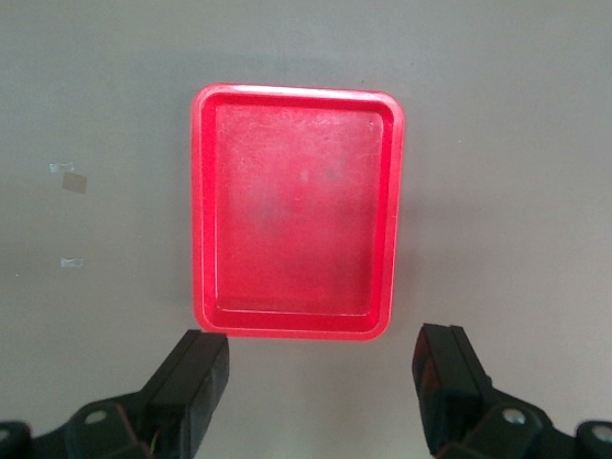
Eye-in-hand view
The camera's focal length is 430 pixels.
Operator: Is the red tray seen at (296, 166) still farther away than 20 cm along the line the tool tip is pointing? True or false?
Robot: True.
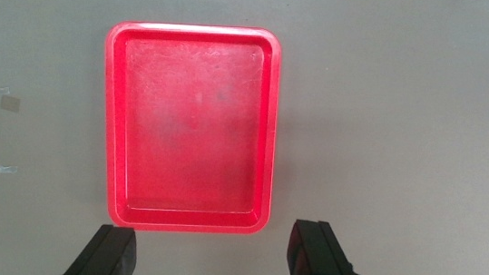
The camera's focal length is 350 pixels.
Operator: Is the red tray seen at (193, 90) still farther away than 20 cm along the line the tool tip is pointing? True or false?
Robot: True.
